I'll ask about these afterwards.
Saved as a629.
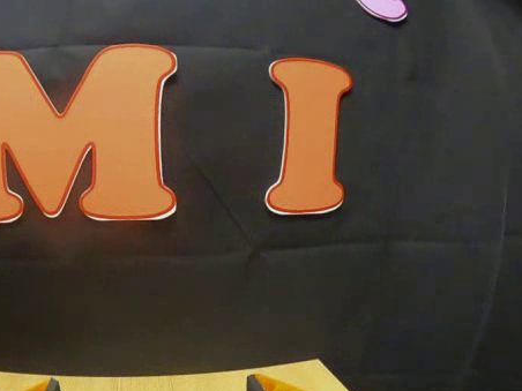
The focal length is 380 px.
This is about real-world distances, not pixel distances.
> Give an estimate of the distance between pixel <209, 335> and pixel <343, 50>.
It's about 65.5 centimetres.
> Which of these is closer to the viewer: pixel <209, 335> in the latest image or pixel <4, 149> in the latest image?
Pretty sure it's pixel <4, 149> in the latest image.
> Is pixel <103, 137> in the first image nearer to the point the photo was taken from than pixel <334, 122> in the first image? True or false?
True.
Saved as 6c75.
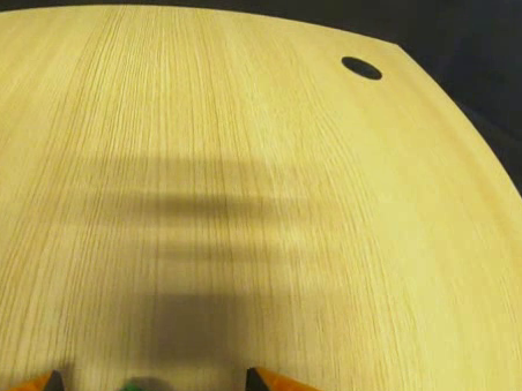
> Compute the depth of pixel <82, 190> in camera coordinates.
Close to 19.8 centimetres.
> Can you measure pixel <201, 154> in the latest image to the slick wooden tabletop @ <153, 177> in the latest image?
Straight line: 4.0 centimetres.
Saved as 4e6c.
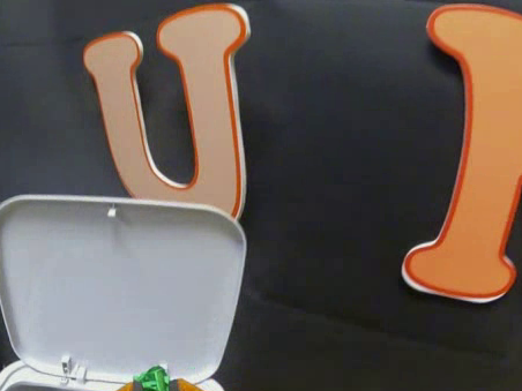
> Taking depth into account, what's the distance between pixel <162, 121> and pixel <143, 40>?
~13.5 centimetres
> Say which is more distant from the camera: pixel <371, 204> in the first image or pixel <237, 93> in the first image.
Pixel <371, 204> in the first image lies farther out.
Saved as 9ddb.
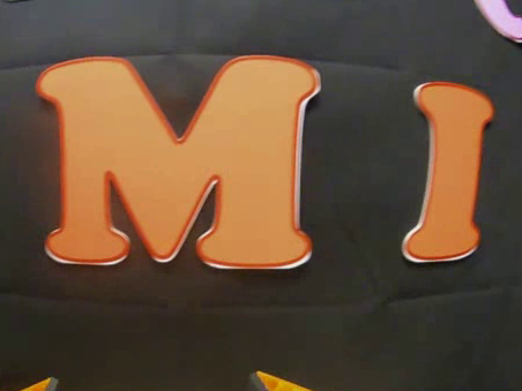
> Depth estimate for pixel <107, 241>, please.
43.5 centimetres, roughly.
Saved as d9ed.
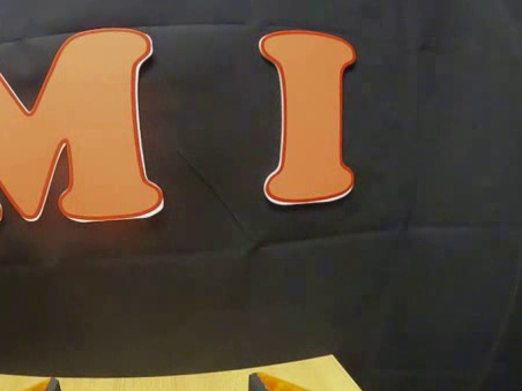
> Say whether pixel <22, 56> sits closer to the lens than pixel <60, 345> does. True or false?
True.
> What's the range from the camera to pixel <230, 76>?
Depth: 51.5 centimetres.
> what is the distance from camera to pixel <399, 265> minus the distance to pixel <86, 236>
It's 20.8 centimetres deeper.
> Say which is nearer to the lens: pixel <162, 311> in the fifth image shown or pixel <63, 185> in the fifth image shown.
That would be pixel <63, 185> in the fifth image shown.
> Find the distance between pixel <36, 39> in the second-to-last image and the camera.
40.0 centimetres.
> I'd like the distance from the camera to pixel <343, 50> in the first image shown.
Looks like 65.8 centimetres.
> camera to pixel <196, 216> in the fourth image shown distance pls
Around 44.0 centimetres.
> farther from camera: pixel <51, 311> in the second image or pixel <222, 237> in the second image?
I think pixel <222, 237> in the second image.
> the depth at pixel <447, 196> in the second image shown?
Maybe 29.6 centimetres.
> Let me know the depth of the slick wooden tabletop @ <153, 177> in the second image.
It's roughly 21.9 centimetres from the lens.
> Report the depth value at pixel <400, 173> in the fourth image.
Around 48.1 centimetres.
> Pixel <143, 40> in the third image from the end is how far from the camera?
44.2 centimetres from the camera.
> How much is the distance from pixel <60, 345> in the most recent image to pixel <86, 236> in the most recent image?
Estimated: 23.7 centimetres.
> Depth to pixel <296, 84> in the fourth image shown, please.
Somewhere near 44.3 centimetres.
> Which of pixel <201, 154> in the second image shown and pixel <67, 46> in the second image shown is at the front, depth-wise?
Pixel <201, 154> in the second image shown is nearer.
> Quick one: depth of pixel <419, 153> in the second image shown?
It's 32.8 centimetres away.
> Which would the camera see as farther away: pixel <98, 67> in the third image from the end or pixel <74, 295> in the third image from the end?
Pixel <98, 67> in the third image from the end is further.
